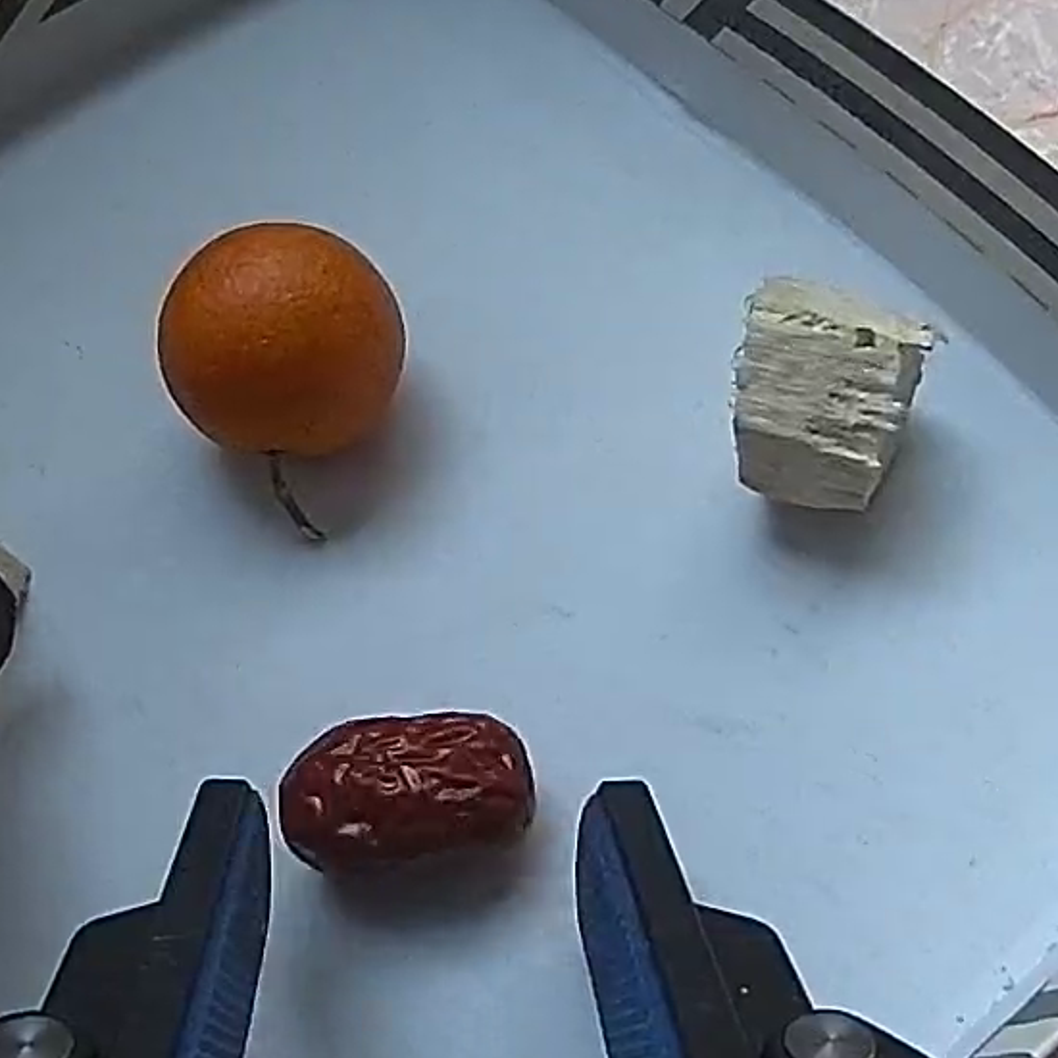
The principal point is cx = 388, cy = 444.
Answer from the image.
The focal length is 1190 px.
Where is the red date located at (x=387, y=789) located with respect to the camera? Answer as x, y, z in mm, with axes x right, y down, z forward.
(-1, 30, 128)

